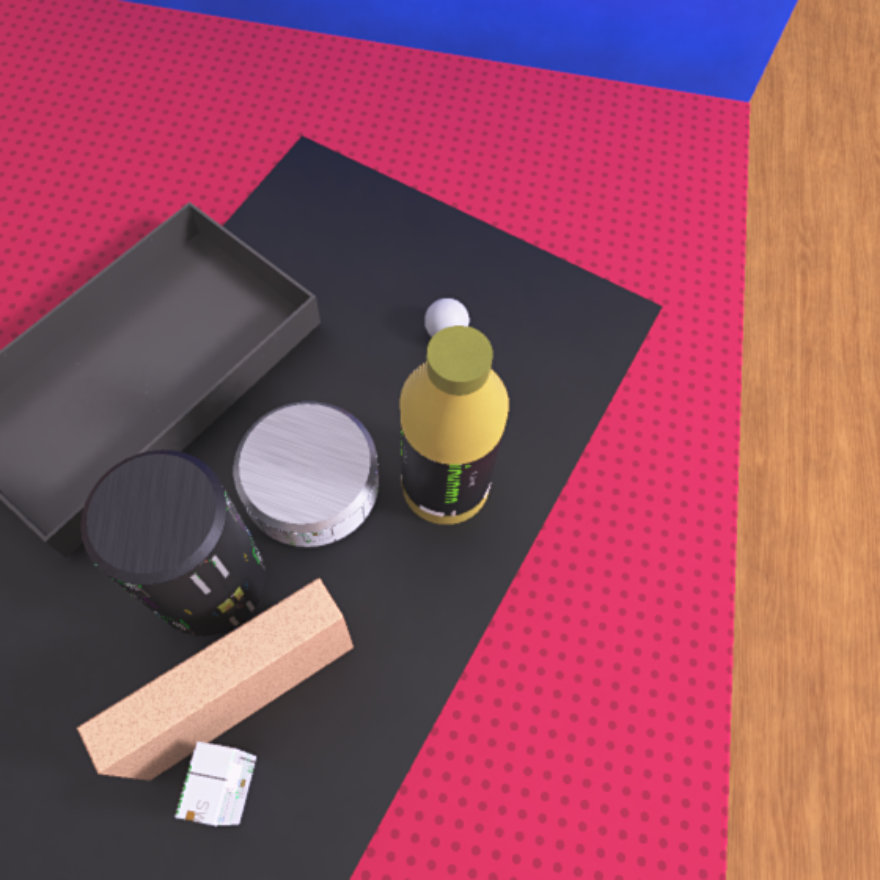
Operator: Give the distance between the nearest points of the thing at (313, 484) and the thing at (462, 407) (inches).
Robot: Approx. 0.6 inches
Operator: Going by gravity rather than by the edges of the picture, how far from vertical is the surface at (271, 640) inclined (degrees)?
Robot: Approx. 90 degrees
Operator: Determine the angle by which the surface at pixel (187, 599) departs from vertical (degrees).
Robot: Approx. 0 degrees
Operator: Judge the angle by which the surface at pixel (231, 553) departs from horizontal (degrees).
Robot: Approx. 90 degrees
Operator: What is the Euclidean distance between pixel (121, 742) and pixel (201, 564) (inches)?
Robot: Approx. 3.5 inches
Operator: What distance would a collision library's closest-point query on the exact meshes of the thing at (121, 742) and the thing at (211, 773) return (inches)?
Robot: Approx. 0.3 inches
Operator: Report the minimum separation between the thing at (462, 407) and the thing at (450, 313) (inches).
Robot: Approx. 2.7 inches
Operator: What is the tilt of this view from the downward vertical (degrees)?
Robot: Approx. 25 degrees
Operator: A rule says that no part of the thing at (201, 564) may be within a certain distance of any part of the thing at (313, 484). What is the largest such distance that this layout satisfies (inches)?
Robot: Approx. 0.3 inches
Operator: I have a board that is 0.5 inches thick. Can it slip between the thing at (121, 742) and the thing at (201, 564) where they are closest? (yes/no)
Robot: Yes
